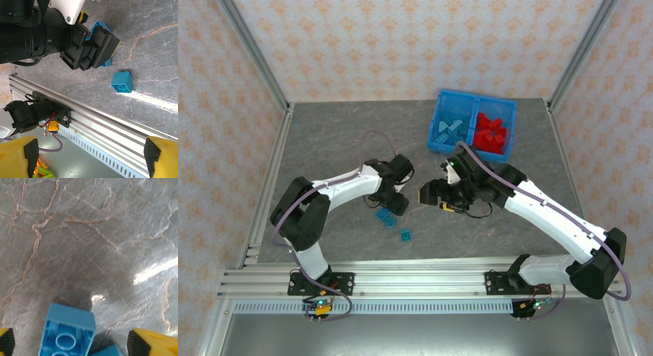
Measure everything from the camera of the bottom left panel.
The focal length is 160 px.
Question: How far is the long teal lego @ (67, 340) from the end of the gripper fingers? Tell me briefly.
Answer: Approximately 12 millimeters.

